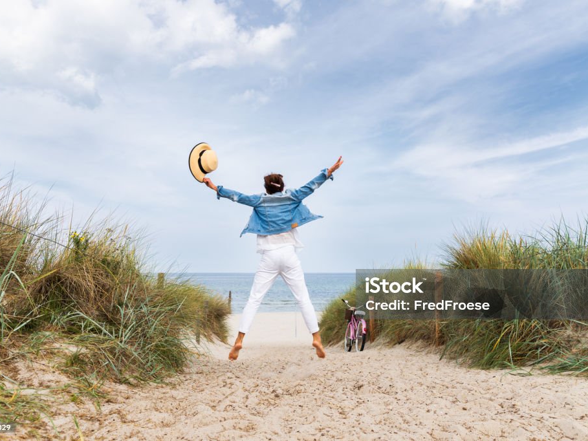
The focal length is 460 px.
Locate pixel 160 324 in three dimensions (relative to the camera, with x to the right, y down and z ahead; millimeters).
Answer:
(-1508, 1174, 5225)

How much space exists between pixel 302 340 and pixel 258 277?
9390mm

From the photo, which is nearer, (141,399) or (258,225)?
(141,399)

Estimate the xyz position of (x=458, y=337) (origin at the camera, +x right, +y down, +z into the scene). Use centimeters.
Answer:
(210, 150, 594)

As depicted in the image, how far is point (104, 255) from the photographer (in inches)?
223

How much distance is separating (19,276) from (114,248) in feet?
3.70

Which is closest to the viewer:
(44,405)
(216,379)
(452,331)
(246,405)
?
(44,405)

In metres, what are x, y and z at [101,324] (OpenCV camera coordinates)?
(-2.02, 1.09, 4.83)

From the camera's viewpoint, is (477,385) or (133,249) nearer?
(477,385)

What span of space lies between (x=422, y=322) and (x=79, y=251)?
16.6 ft

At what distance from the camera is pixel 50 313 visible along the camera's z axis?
15.6ft

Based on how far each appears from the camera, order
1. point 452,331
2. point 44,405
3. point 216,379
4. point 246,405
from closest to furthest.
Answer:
point 44,405 < point 246,405 < point 216,379 < point 452,331

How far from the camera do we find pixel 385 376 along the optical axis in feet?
16.0

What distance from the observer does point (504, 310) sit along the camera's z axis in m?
5.56

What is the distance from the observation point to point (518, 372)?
16.2 feet

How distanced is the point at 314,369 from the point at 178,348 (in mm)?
1580

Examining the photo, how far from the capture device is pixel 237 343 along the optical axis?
505 centimetres

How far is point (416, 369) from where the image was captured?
18.2 ft

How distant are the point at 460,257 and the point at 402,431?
4.26 m

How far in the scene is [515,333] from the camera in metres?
5.28

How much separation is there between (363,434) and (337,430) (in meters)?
0.20

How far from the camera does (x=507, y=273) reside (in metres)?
5.97

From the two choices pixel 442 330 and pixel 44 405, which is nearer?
pixel 44 405
